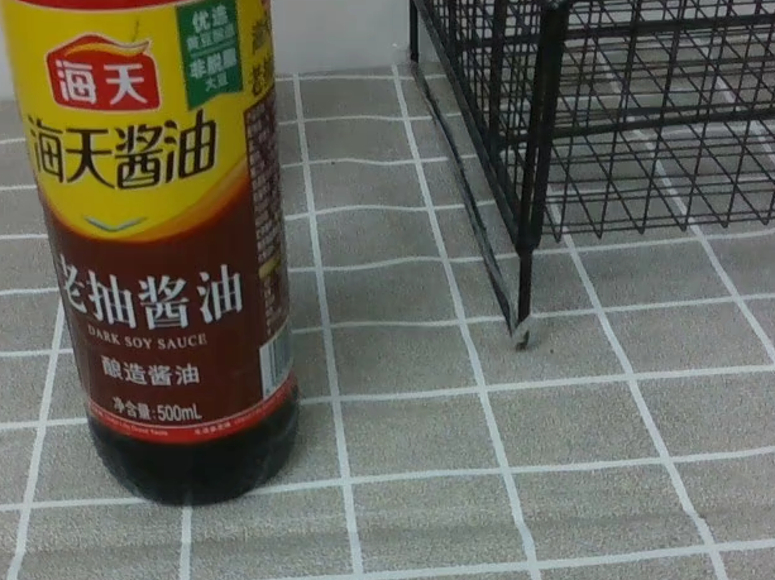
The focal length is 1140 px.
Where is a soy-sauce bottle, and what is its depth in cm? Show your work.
Pixel: (167, 244)
Edge pixels: (51, 251), (283, 234)
Size in the image = sqrt((283 - 51)^2 + (251 - 234)^2) = 233 px
Real size: about 6.1 cm
Distance = focal length * real size / size in the image = 1140 * 6.1 / 233 = 29.8 cm
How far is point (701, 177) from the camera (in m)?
0.48
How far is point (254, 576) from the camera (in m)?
0.33
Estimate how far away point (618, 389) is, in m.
0.39
